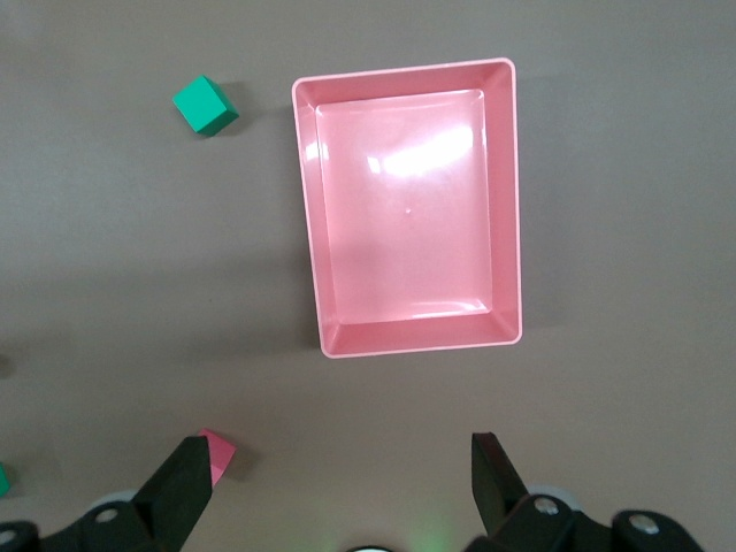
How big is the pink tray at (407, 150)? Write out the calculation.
Physical span ≈ 32.5 cm
Opposite edges: (402, 69), (429, 348)
Span in pixels = sqrt((429 - 402)^2 + (348 - 69)^2) = 280 px
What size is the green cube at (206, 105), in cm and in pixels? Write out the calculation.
Physical span ≈ 5.5 cm
Opposite edges: (187, 120), (223, 93)
Span in pixels = sqrt((223 - 187)^2 + (120 - 93)^2) = 45 px
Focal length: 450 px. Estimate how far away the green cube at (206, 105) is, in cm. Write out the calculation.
Distance from the camera = focal length * physical span / span in pixels = 450 * 5.5 / 45 = 55.0 cm
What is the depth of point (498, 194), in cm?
55.6
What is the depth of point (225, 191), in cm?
59.9
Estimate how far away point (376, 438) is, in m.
0.67
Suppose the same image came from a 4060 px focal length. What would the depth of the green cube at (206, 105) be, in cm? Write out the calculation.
Distance from the camera = focal length * physical span / span in pixels = 4060 * 5.5 / 45 = 496.2 cm
